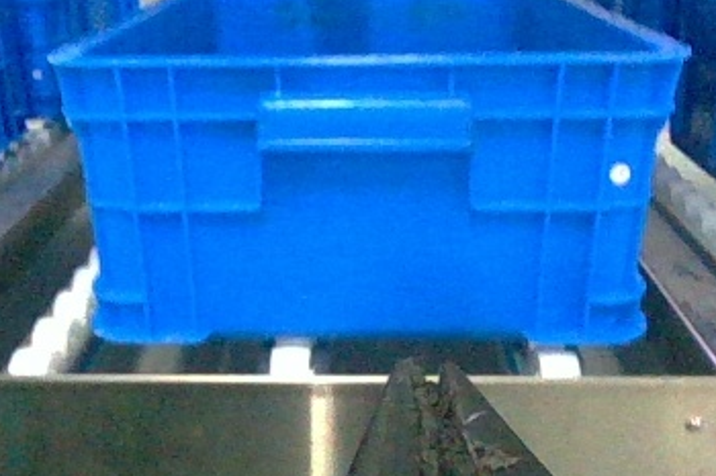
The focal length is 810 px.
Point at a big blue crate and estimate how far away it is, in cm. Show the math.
Position in the image: (371, 150)
Opposite edges: (84, 154), (653, 157)
Span in pixels = √((653 − 84)² + (157 − 154)²) = 569 px
Real span ≈ 29.0 cm
Depth = focal length × real span ÷ span in pixels = 810 × 29.0 ÷ 569 = 41.3 cm
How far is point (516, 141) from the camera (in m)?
0.401
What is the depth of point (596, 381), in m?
0.389
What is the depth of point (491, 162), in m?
0.406
